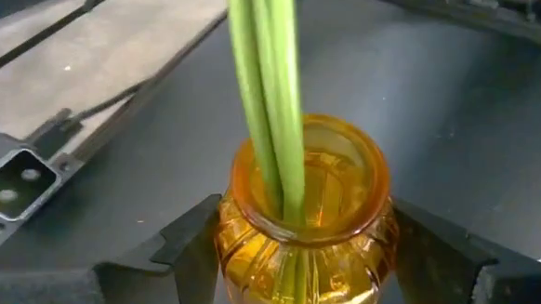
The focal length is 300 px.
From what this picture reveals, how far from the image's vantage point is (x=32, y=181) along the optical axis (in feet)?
0.734

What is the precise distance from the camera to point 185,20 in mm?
395

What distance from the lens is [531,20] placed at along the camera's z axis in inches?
14.38

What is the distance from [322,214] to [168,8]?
42.0cm

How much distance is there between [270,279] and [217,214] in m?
0.026

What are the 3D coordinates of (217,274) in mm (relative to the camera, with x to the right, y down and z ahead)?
(-14, 33, 80)

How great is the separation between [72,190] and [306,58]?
267 mm

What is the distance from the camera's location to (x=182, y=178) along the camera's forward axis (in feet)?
0.847

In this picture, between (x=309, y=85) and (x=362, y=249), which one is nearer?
(x=362, y=249)

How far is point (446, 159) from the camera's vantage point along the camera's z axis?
10.73 inches

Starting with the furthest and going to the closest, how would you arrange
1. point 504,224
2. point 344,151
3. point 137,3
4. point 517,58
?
1. point 137,3
2. point 517,58
3. point 504,224
4. point 344,151

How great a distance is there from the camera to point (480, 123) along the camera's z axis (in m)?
0.299

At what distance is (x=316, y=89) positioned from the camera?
32.3 cm

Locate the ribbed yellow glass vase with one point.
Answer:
[301,220]

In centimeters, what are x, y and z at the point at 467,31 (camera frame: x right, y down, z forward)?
(26.4, -16.2, 39.3)

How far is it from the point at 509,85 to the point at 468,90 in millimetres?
56

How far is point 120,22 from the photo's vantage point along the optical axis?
0.398m
